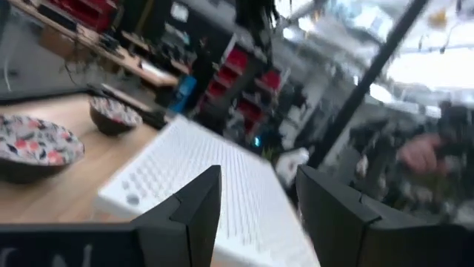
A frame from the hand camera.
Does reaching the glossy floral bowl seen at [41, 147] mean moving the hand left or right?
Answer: Left for the glossy floral bowl seen at [41, 147].
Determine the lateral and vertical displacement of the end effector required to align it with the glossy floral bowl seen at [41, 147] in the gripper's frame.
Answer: Shift 300 mm left and 80 mm down.
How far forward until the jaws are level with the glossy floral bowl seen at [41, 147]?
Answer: The glossy floral bowl seen at [41, 147]: 223 mm.
